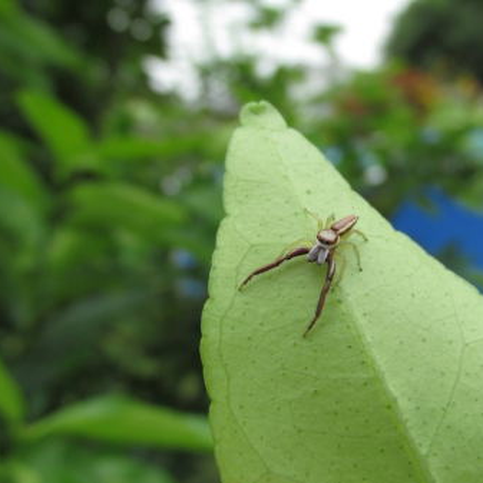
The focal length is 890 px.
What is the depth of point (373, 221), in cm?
22.7
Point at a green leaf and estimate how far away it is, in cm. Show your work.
Pixel: (126, 424)
Opposite edges: (26, 427), (208, 430)
Size in pixels = √((208 - 26)² + (430 - 427)²) = 182 px
Physical size ≈ 7.0 cm
Distance from the camera = focal length · physical size / size in pixels = 890 · 7.0 / 182 = 34.2 cm
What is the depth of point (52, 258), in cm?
41.8
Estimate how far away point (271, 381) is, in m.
0.207
